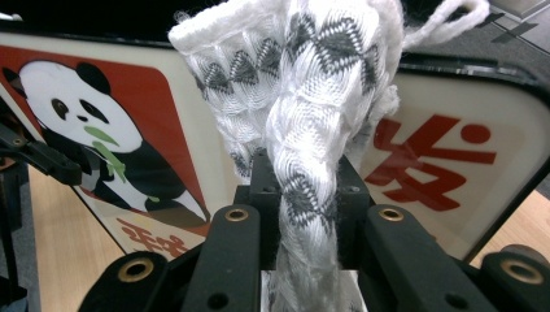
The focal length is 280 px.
- Estimate the depth separation of the point at (448, 183) relative to the white cloth seen at (305, 117).
A: 161 mm
B: 40 mm
C: 81 mm
- B
- Is the camera more than 300 mm away from the panda tray seen at (148, 130)?
A: No
B: Yes
- A
- What's the camera depth reading for the point at (330, 112)?
A: 43 mm
B: 68 mm
C: 28 mm
- B
- between the point at (476, 191) and the point at (327, 297) which is further from camera
A: the point at (327, 297)
B: the point at (476, 191)
- B
- Compute the norm of the vector from the white cloth seen at (305, 117) to the point at (315, 293).
A: 47 mm
B: 22 mm
C: 32 mm
D: 69 mm
- A
- From the camera, how far is the point at (315, 293)?
A: 110 mm
B: 157 mm
C: 53 mm
D: 76 mm
- D
